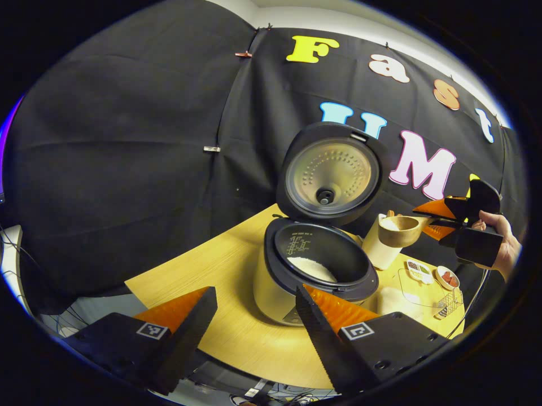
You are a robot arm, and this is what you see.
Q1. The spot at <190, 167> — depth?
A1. 83.1 cm.

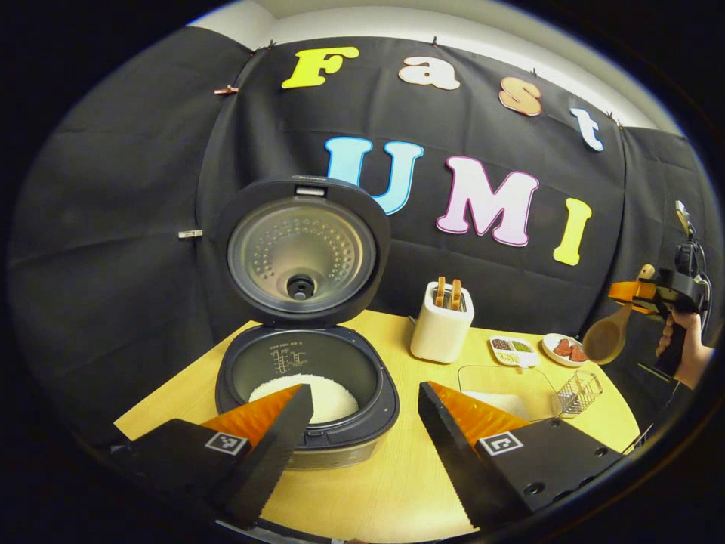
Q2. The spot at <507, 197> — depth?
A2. 66.5 cm.

